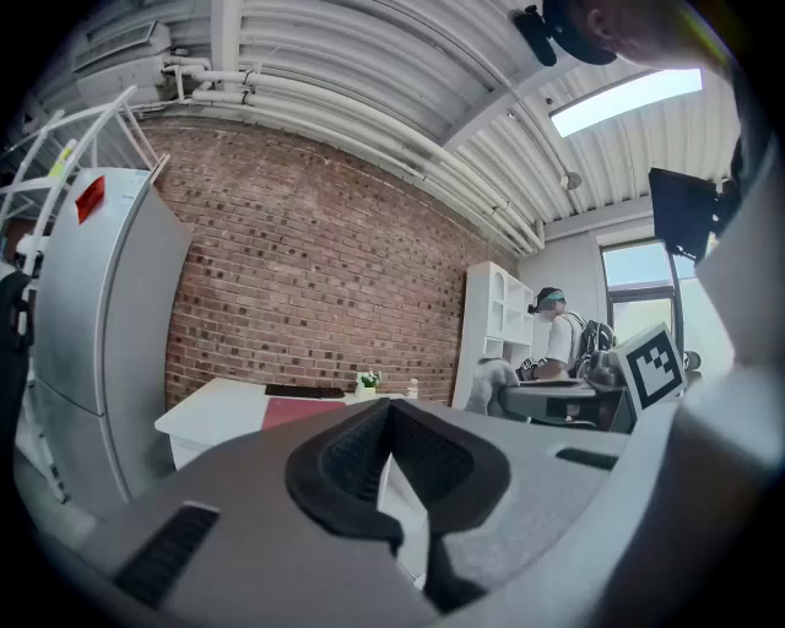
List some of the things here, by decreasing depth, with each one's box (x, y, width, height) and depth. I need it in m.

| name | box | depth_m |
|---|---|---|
| white shelf | [504, 307, 21, 36] | 1.680 |
| white shelf | [491, 269, 16, 33] | 1.543 |
| white metal rack | [453, 261, 81, 147] | 1.501 |
| white shelf | [487, 302, 17, 35] | 1.492 |
| white shelf | [484, 339, 20, 19] | 1.477 |
| potted green plant | [356, 370, 27, 29] | 1.055 |
| black keyboard | [265, 384, 80, 15] | 0.852 |
| red mat | [262, 397, 84, 32] | 0.669 |

